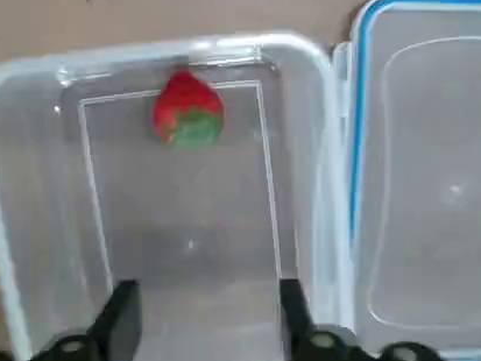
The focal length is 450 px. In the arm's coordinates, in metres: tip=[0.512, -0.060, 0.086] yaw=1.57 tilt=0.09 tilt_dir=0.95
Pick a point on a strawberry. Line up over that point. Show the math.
Strawberry: at (186, 106)
Where the gripper would land: (209, 219)
Gap right in the image ≈ -0.008 m
Gap up in the image ≈ 0.061 m
Image right, in the arm's axes = (cos(yaw), sin(yaw)) = (cos(1.57), sin(1.57)) = (0.001, 1.000)
Image up, in the arm's axes = (-sin(yaw), cos(yaw)) = (-1.000, 0.001)
Move = gap right × image right + gap up × image up = -0.008 × (0.001, 1.000) + 0.061 × (-1.000, 0.001) = (-0.061, -0.008) m
Target = tip + move = (0.512, -0.060) + (-0.061, -0.008) = (0.451, -0.068) m
Length of the move = √((-0.061)² + (-0.008)²) = 0.062 m
Lined up before moving (within 0.02 m)? 0.062 ≥ 0.02, so no
